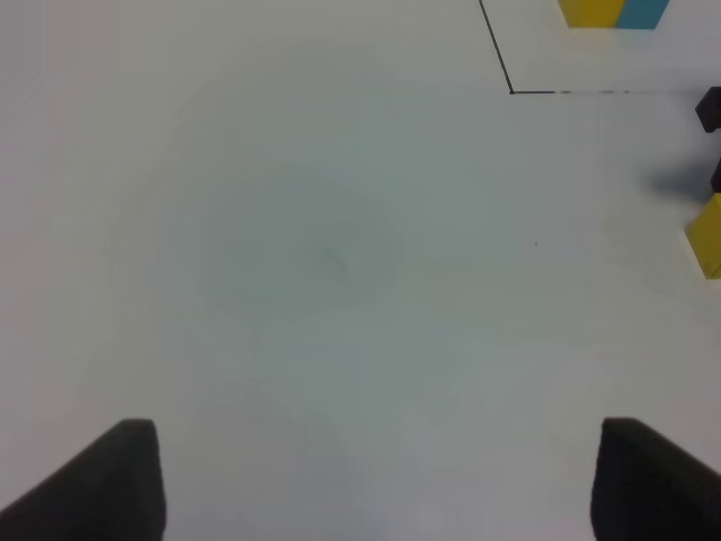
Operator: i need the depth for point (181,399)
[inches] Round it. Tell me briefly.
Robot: From the lens, point (181,399) is about 14 inches away.
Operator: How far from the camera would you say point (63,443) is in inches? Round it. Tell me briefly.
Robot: In this image, the depth of point (63,443) is roughly 14 inches.
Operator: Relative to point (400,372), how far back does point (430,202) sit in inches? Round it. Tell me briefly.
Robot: Seen from the camera, point (430,202) lies further off than point (400,372) by about 3 inches.
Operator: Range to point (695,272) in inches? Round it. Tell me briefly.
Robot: Point (695,272) has a depth from the camera of 17 inches.
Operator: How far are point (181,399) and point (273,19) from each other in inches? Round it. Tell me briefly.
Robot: Between point (181,399) and point (273,19), the distance is 13 inches.
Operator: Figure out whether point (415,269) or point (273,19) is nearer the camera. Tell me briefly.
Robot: Between point (273,19) and point (415,269), the one that comes first in depth is point (415,269).
